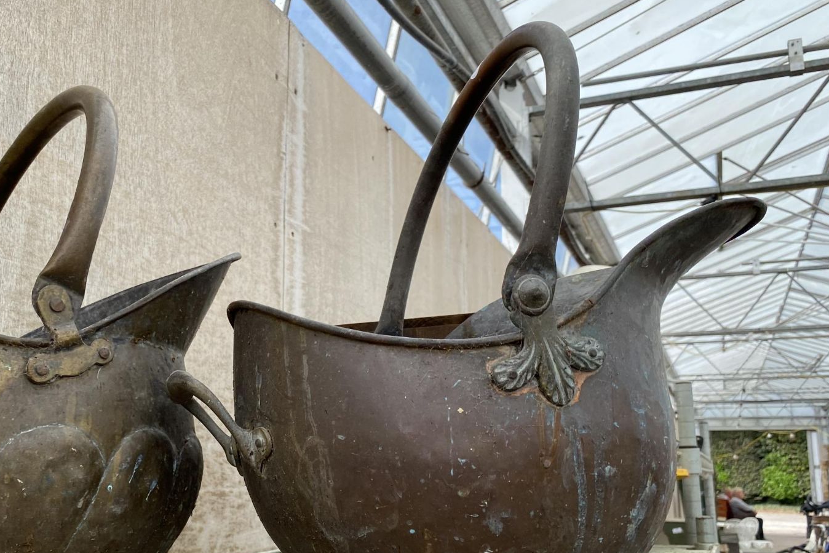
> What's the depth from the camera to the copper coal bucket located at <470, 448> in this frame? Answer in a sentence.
It's 539 mm away.
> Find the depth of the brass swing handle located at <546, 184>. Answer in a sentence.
It's 568 mm away.
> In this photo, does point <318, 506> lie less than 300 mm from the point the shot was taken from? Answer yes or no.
no
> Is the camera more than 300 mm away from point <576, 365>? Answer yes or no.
yes
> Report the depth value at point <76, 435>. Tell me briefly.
590 mm, roughly.
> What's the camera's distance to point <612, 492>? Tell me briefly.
Somewhere near 550 mm.
